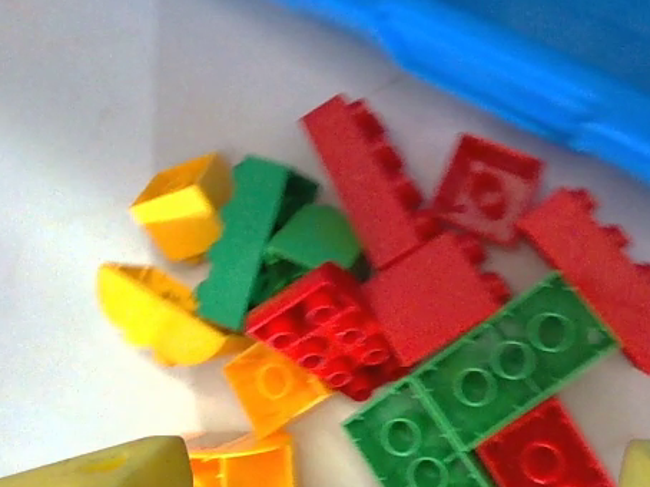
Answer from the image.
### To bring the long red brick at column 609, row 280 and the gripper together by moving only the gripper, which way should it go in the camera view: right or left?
right

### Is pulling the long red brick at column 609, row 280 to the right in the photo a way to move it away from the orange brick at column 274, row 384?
yes

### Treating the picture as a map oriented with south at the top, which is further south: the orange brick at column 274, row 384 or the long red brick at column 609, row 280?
the long red brick

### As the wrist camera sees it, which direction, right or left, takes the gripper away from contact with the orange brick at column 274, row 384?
right

